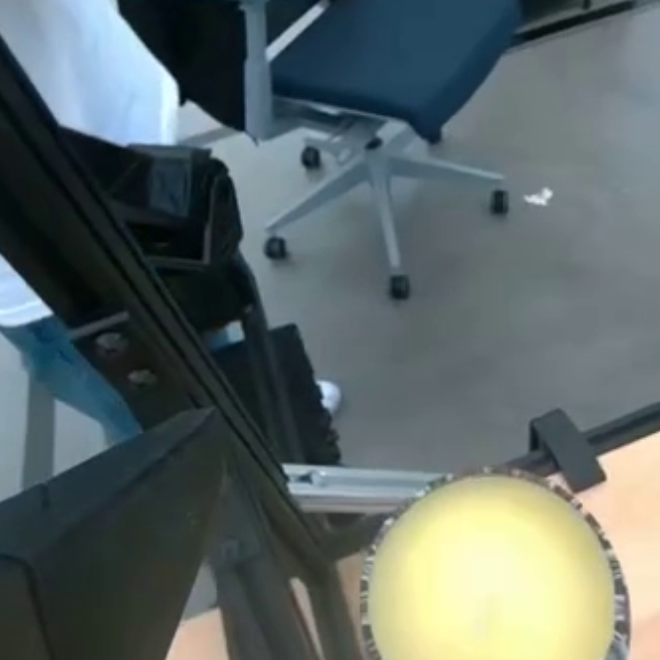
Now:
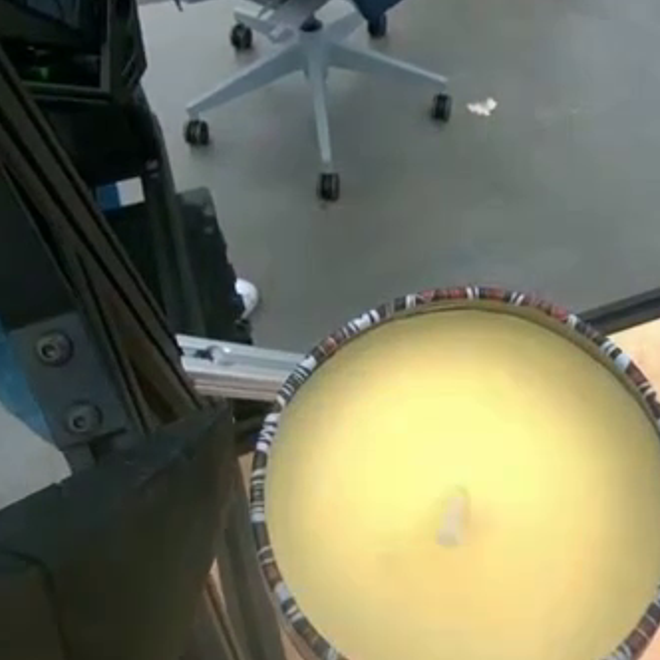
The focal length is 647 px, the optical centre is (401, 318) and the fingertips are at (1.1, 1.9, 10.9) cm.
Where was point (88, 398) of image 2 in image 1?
[235, 534]
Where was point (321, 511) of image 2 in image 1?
[403, 620]
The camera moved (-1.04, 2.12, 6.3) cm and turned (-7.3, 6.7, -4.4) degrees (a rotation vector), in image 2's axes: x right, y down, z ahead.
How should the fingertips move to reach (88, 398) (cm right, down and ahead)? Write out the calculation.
Same point in image 1: (235, 534)
Lens distortion: small
Corrected for the turn = (235, 534) rotated by (7.3, -6.7, 4.4) degrees = (145, 436)
Shift in x = 145 - 88 = 57 px
Pixels from centre = 145 - 401 = -256 px
Depth = (focal length * move right - pixels from centre * move ahead) / shift = (647 * (-1.04) - (-256) * 6.3) / 57 = (-672.88 - (-1612.8)) / 57 = 939.92 / 57 = 16.5 cm
Right of the camera = (x - centre x) * depth / focal length = (88 - 401) * 16.5 / 647 = -8.0 cm
Down from the camera = (y - centre y) * depth / focal length = (398 - 318) * 16.5 / 647 = 2.0 cm
From the fingertips = (right, down, depth) - fingertips = (-8.0, 2.0, 16.5) - (1.1, 1.9, 10.9) = (-9.1, 0.1, 5.6) cm
If I closed now, would that point be between the fingertips? no
